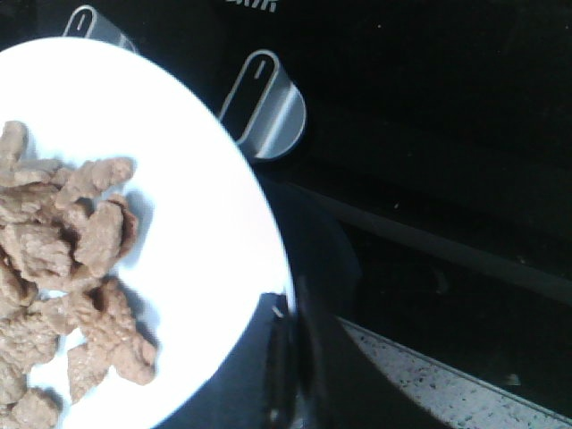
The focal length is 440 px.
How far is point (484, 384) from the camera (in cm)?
18.2
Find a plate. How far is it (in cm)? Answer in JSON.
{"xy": [92, 100], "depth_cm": 14.3}
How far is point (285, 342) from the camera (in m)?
0.090
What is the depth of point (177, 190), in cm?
13.8
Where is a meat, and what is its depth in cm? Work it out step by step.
Position in the image: (94, 178)
Opposite edges: (83, 164), (100, 195)
Apparent size = sqrt((100 - 83)^2 + (195 - 164)^2) = 35 px
True size: about 1.2 cm
Depth = focal length * true size / apparent size = 440 * 1.2 / 35 = 15.1 cm
